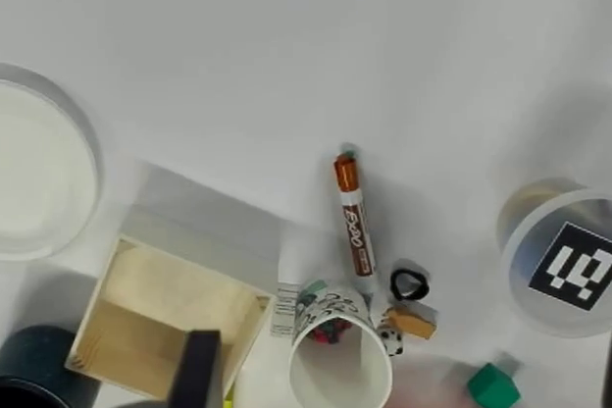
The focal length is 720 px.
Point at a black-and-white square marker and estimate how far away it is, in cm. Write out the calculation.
Location: (580, 265)
Endpoints: (563, 301), (596, 234)
Size in the image = √((596 - 563)² + (301 - 234)²) = 75 px
True size ≈ 5.6 cm
Depth = focal length · true size / size in the image = 720 · 5.6 / 75 = 53.8 cm
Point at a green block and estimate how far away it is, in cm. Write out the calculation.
Location: (493, 389)
Endpoints: (477, 372), (509, 407)
Size in the image = √((509 - 477)² + (407 - 372)²) = 47 px
True size ≈ 4.1 cm
Depth = focal length · true size / size in the image = 720 · 4.1 / 47 = 62.8 cm
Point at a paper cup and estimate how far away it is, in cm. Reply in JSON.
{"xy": [340, 368], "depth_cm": 60.9}
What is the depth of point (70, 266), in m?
0.63
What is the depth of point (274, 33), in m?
0.54
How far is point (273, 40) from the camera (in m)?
0.54
